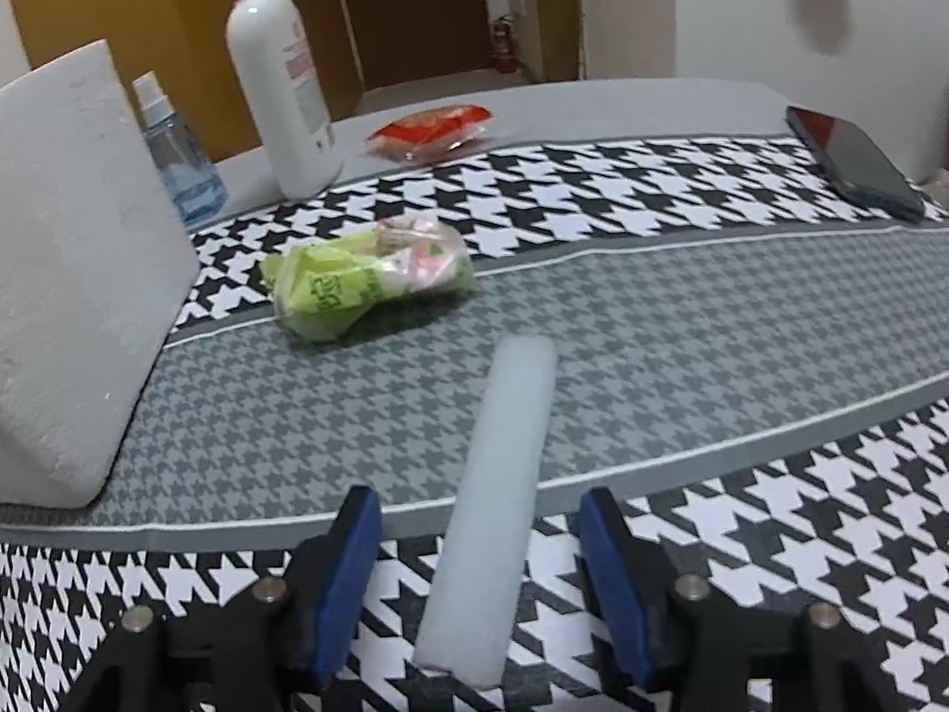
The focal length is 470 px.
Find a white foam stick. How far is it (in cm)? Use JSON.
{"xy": [498, 491], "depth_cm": 12.6}
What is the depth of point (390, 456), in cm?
15.0
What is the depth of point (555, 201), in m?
0.236
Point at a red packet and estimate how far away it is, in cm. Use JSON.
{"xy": [432, 128], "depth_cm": 27.5}
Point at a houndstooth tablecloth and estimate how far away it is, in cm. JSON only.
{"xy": [749, 329], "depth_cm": 16.3}
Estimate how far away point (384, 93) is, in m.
3.067
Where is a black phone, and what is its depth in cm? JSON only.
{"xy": [857, 159], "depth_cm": 23.5}
